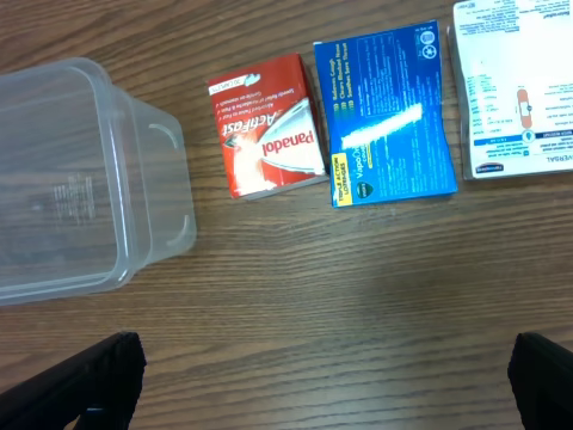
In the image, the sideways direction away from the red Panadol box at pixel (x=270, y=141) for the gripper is right.
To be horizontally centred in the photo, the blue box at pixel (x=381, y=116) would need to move left.
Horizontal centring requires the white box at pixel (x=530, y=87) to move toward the left.
